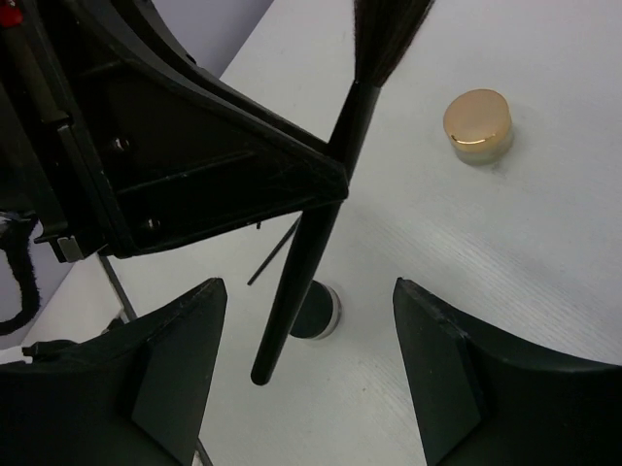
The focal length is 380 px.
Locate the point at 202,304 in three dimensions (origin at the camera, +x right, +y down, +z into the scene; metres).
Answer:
(-0.032, 0.022, 0.117)

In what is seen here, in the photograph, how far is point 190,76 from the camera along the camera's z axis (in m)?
0.14

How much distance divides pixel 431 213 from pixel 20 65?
1.122 ft

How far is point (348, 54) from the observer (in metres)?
0.50

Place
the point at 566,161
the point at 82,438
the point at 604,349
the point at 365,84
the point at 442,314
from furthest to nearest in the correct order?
the point at 566,161, the point at 604,349, the point at 365,84, the point at 442,314, the point at 82,438

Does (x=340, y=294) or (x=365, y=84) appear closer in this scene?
(x=365, y=84)

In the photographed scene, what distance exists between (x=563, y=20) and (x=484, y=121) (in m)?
0.15

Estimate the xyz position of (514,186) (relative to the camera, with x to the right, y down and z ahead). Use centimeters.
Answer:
(18.9, -4.1, 34.8)

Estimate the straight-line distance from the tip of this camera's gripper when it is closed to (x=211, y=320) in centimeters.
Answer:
4.0

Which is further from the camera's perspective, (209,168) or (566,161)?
(566,161)

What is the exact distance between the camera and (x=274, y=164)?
0.443 ft

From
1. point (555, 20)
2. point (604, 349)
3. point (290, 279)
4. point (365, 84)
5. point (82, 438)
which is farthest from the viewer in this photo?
point (555, 20)

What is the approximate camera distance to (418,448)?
326 mm

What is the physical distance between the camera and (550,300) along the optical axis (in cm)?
30.7

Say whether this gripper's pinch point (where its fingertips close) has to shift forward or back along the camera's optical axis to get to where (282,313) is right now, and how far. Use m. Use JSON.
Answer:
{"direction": "forward", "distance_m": 0.024}

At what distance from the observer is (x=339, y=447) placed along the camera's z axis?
0.36 m

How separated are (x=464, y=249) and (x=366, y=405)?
173mm

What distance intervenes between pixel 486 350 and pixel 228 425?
16.81 inches

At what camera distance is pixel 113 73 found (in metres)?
0.12

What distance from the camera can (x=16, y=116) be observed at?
0.12 m

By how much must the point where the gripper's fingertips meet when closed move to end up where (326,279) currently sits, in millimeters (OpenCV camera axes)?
(20, 32, 274)

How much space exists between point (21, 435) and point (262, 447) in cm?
40.5

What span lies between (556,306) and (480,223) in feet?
0.30

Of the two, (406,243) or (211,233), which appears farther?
(406,243)

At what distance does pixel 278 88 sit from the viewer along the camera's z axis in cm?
55.9

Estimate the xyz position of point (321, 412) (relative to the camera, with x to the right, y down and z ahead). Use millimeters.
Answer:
(14, 180, 380)

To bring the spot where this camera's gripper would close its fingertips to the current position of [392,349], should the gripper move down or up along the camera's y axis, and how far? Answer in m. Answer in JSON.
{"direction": "down", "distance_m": 0.091}
